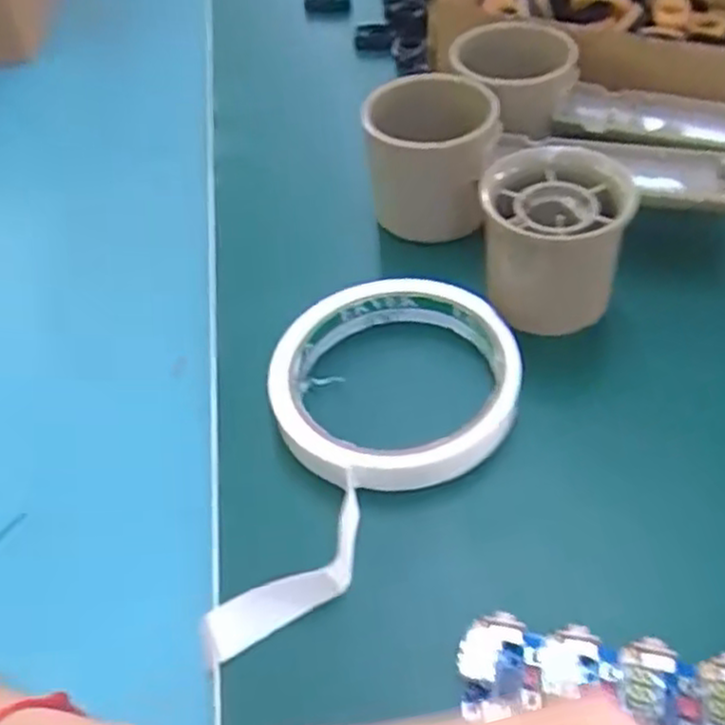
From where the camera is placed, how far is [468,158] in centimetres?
32.1

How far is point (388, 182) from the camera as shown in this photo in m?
0.33

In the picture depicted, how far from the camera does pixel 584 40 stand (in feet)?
1.20

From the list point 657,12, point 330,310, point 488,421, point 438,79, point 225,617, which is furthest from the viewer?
point 657,12

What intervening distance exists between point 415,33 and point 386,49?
0.067ft

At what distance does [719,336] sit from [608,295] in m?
0.05

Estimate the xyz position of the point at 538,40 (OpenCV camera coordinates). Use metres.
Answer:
(0.082, -0.150, 0.360)

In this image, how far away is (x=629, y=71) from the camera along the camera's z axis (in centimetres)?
38.4

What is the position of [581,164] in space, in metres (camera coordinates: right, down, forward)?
(0.084, -0.076, 0.294)

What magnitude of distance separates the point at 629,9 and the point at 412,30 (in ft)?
0.42

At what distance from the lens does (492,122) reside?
1.067 ft

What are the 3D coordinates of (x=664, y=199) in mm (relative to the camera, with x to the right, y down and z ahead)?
(123, -66, 307)

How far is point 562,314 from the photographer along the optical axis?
315 mm

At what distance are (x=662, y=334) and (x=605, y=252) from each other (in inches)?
1.61

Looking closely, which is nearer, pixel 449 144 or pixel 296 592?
pixel 296 592

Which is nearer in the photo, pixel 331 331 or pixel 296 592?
pixel 296 592

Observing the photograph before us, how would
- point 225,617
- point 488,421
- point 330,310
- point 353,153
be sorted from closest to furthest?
point 225,617
point 488,421
point 330,310
point 353,153

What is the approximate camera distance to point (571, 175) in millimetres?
300

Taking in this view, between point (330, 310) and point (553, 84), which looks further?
point (553, 84)

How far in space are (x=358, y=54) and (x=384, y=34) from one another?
0.152 feet

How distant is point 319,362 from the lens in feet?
1.01

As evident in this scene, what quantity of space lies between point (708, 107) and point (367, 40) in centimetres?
21.8

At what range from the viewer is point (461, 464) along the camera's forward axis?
0.857 feet
